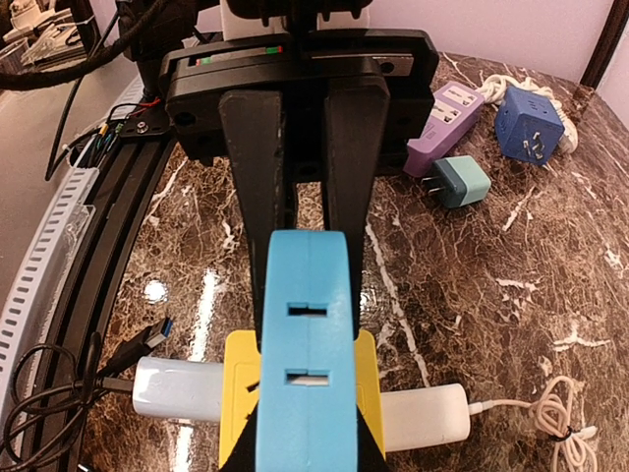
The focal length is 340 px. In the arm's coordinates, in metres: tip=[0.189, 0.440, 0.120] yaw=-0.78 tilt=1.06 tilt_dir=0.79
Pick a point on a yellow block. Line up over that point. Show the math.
Yellow block: at (241, 378)
Spot straight below the gripper: (306, 408)
Error right in the image: about -0.023 m
Error up in the image: about 0.011 m
Image right, in the arm's axes = (cos(yaw), sin(yaw)) = (cos(-0.78), sin(-0.78)) = (0.711, -0.703)
Image up, in the arm's axes = (-sin(yaw), cos(yaw)) = (0.703, 0.711)
Move = error right * image right + error up * image up = -0.023 * (0.711, -0.703) + 0.011 * (0.703, 0.711) = (-0.009, 0.024) m
Goal = tip + move = (0.189, 0.440) + (-0.009, 0.024) = (0.180, 0.464) m
Length of the move = sqrt((-0.009)^2 + 0.024^2) = 0.026 m
Lined up before moving (within 0.02 m)? 0.026 >= 0.02, so no
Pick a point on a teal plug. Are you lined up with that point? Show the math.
Teal plug: at (459, 182)
Spot straight below the gripper: (306, 408)
Error right in the image: about 0.128 m
Error up in the image: about 0.176 m
Image right, in the arm's axes = (cos(yaw), sin(yaw)) = (cos(-0.78), sin(-0.78)) = (0.711, -0.703)
Image up, in the arm's axes = (-sin(yaw), cos(yaw)) = (0.703, 0.711)
Move = error right * image right + error up * image up = 0.128 * (0.711, -0.703) + 0.176 * (0.703, 0.711) = (0.215, 0.035) m
Goal = tip + move = (0.189, 0.440) + (0.215, 0.035) = (0.404, 0.475) m
Length of the move = sqrt(0.215^2 + 0.035^2) = 0.218 m
Lined up (within 0.02 m)? 0.218 >= 0.02, so no
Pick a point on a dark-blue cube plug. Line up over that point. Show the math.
Dark-blue cube plug: at (529, 127)
Spot straight below the gripper: (306, 408)
Error right in the image: about 0.228 m
Error up in the image: about 0.243 m
Image right, in the arm's axes = (cos(yaw), sin(yaw)) = (cos(-0.78), sin(-0.78)) = (0.711, -0.703)
Image up, in the arm's axes = (-sin(yaw), cos(yaw)) = (0.703, 0.711)
Move = error right * image right + error up * image up = 0.228 * (0.711, -0.703) + 0.243 * (0.703, 0.711) = (0.333, 0.012) m
Goal = tip + move = (0.189, 0.440) + (0.333, 0.012) = (0.522, 0.452) m
Length of the move = sqrt(0.333^2 + 0.012^2) = 0.333 m
Lined up before moving (within 0.02 m)? 0.333 >= 0.02, so no
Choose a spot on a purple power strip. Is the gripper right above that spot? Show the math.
Purple power strip: at (455, 113)
Spot straight below the gripper: (306, 408)
Error right in the image: about 0.155 m
Error up in the image: about 0.273 m
Image right, in the arm's axes = (cos(yaw), sin(yaw)) = (cos(-0.78), sin(-0.78)) = (0.711, -0.703)
Image up, in the arm's axes = (-sin(yaw), cos(yaw)) = (0.703, 0.711)
Move = error right * image right + error up * image up = 0.155 * (0.711, -0.703) + 0.273 * (0.703, 0.711) = (0.302, 0.085) m
Goal = tip + move = (0.189, 0.440) + (0.302, 0.085) = (0.491, 0.525) m
Length of the move = sqrt(0.302^2 + 0.085^2) = 0.314 m
Lined up (within 0.02 m)? 0.314 >= 0.02, so no
